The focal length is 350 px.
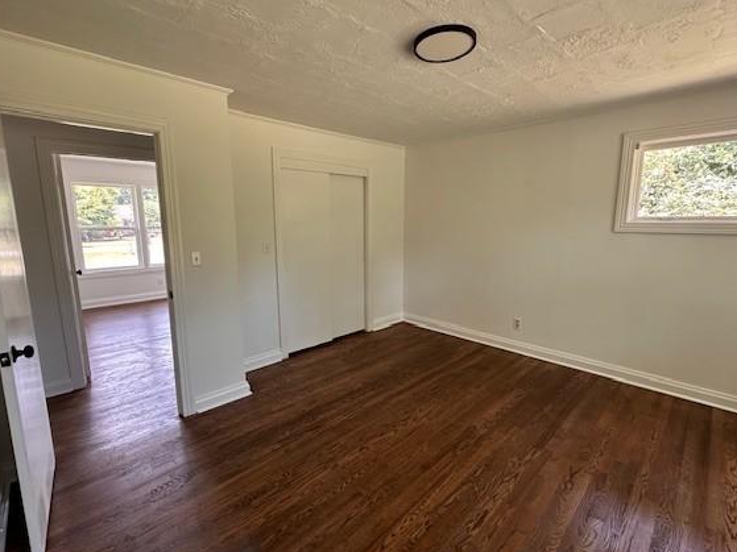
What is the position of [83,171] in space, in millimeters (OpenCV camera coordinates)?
(-4714, -1727, 5720)

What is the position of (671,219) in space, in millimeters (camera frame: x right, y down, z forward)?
(2458, -462, 2837)

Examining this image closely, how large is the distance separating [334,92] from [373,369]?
2439 mm

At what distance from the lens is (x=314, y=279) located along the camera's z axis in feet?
12.9

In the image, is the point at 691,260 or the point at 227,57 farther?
the point at 691,260

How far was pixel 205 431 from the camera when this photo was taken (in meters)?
2.43

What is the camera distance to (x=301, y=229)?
3698mm

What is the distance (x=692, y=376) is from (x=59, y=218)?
5.29 m

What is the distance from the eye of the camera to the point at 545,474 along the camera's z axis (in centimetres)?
204

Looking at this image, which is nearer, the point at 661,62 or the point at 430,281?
the point at 661,62

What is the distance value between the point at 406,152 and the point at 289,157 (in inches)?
70.5

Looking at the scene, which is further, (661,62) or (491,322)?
(491,322)

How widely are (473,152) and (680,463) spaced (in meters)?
3.17

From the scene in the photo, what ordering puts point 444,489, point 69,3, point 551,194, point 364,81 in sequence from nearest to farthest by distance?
1. point 69,3
2. point 444,489
3. point 364,81
4. point 551,194

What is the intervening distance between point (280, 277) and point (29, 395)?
2087mm

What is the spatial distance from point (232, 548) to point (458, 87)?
298 cm

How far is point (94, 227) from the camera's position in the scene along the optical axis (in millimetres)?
5971

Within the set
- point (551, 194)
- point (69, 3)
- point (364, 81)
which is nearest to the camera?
point (69, 3)

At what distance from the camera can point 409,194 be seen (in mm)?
4629

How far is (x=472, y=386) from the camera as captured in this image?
10.1 feet

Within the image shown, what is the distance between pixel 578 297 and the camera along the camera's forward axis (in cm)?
337

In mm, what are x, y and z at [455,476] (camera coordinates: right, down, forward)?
(502, 1158, 2031)

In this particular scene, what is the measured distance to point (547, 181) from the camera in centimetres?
342
